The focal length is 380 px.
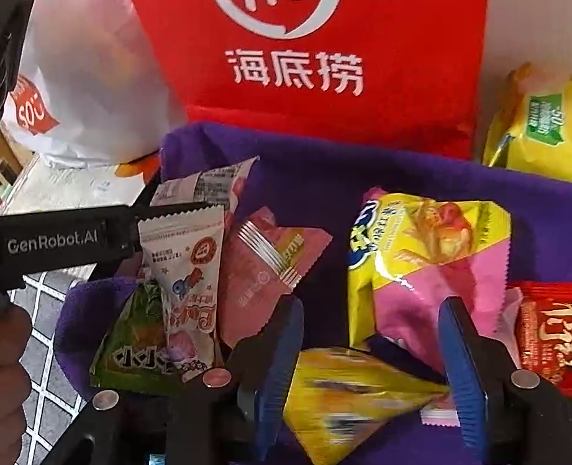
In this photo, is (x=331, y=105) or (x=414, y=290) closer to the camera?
(x=414, y=290)

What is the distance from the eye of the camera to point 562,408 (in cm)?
5.2

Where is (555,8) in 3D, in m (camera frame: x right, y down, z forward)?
(0.193, -0.170, 0.197)

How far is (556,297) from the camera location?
0.546ft

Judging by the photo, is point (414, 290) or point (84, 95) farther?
point (84, 95)

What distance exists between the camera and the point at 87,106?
283 millimetres

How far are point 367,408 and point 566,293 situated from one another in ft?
0.410

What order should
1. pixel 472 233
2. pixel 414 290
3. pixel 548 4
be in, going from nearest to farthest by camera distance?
1. pixel 414 290
2. pixel 472 233
3. pixel 548 4

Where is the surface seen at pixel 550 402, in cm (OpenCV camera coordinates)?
(4.8, 3.4, 5.4)

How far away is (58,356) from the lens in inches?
8.20

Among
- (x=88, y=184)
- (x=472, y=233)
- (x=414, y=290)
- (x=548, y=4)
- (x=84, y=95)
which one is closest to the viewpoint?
(x=414, y=290)

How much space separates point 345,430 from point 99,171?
0.333m

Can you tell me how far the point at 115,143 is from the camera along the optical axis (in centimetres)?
32.5

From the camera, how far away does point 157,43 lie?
24.4 cm

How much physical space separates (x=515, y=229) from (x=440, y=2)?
0.144 metres

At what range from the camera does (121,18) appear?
266 millimetres

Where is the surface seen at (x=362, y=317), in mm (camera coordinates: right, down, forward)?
(35, 41, 176)

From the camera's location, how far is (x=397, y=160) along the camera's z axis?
231 millimetres

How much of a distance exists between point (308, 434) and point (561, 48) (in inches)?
12.66

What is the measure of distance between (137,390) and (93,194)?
0.216 m

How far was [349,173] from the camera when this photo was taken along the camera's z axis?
25.4 centimetres

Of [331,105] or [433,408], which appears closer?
[433,408]

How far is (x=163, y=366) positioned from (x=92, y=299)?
78 millimetres
